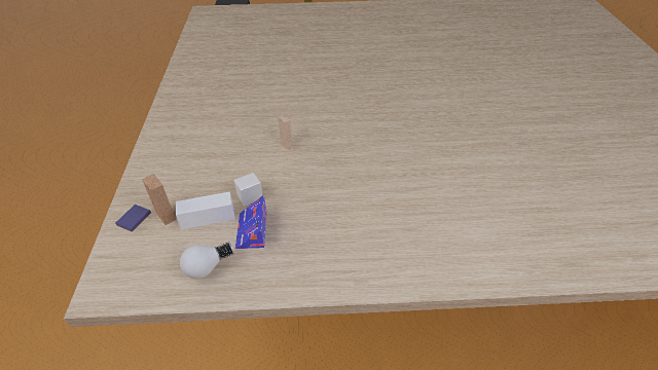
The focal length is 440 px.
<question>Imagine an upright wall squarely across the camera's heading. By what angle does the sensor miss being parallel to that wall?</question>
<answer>45°</answer>
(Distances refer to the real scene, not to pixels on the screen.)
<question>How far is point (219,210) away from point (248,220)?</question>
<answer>0.06 m</answer>
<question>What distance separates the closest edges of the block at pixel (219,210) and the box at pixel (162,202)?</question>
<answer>0.01 m</answer>
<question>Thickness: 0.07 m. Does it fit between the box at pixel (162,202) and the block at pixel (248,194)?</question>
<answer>yes</answer>
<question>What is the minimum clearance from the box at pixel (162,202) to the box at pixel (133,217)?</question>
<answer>0.01 m</answer>
